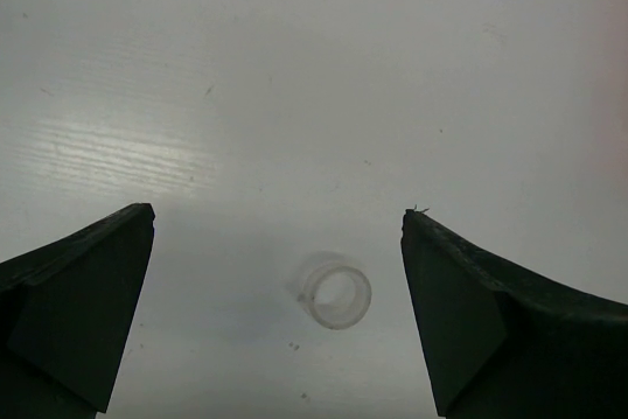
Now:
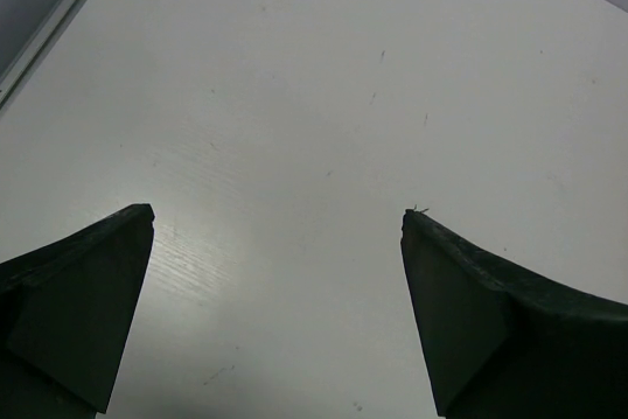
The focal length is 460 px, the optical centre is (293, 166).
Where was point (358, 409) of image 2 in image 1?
[295, 348]
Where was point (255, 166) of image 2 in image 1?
[109, 104]
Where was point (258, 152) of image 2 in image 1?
[109, 85]
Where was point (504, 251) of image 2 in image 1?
[440, 133]
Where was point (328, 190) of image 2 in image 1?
[212, 112]
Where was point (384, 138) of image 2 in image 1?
[273, 26]
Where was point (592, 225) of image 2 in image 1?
[539, 77]
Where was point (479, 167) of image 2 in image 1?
[398, 37]
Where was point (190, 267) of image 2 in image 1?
hidden
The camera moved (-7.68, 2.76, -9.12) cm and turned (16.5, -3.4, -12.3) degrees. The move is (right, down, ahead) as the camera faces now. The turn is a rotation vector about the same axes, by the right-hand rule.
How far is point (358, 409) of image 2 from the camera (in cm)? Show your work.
In image 1: (295, 348)
Lens distortion: small
Without the rotation = (295, 348) rotated by (-16.5, 3.4, 12.3) degrees = (263, 524)
Parallax in y = 524 - 409 = 115 px
Pixels from centre = 524 - 166 = 358 px
Depth = (focal length · move down - pixels from centre · move ahead) / parallax = (460 · 2.76 - 358 · (-9.12)) / 115 = (1269.6 - (-3264.96)) / 115 = 4534.56 / 115 = 39.4 cm
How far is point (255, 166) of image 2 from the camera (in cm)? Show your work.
In image 1: (109, 104)
Lens distortion: small
Without the rotation = (109, 104) rotated by (-16.5, 3.4, 12.3) degrees = (144, 202)
Parallax in x = 144 - 255 = -111 px
Pixels from centre = 144 - 293 = -149 px
Depth = (focal length · move right - pixels from centre · move ahead) / parallax = (460 · (-7.68) - (-149) · (-9.12)) / (-111) = (-3532.8 - 1358.88) / (-111) = -4891.68 / (-111) = 44.1 cm
